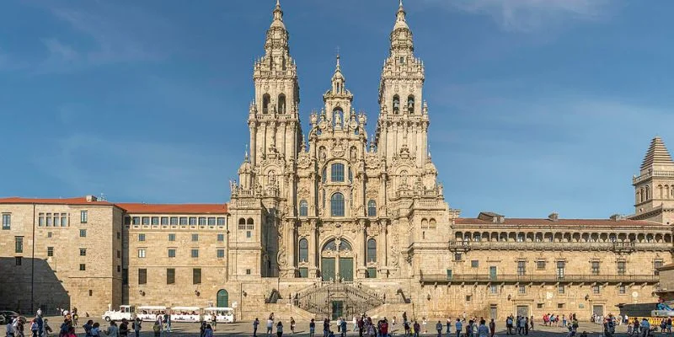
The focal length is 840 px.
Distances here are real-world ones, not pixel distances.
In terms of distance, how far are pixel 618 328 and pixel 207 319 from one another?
3537 cm

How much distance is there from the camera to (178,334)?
2450 inches

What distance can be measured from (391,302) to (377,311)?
2.37 meters

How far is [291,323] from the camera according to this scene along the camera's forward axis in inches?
2569

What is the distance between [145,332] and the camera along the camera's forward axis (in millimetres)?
64250

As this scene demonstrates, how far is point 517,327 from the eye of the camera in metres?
65.4

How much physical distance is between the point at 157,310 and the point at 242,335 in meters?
19.8

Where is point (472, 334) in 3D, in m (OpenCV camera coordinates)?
(9.05, 11.13, 56.06)

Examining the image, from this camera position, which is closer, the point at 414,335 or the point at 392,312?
the point at 414,335

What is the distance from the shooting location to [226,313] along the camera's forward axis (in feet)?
258

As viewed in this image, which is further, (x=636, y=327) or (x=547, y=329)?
(x=547, y=329)

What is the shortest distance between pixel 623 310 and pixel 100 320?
4835cm

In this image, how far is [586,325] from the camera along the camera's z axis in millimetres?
75562

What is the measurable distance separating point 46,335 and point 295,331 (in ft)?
68.2

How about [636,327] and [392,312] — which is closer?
[636,327]

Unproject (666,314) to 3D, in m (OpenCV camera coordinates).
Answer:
(26.37, 11.69, 67.00)

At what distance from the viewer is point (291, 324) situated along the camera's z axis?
214 feet

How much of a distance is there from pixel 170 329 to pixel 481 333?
96.7 ft

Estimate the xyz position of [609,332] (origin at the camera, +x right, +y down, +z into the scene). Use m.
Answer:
(17.57, 10.57, 54.03)

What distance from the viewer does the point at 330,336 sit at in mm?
49719

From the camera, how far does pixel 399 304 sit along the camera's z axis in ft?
259
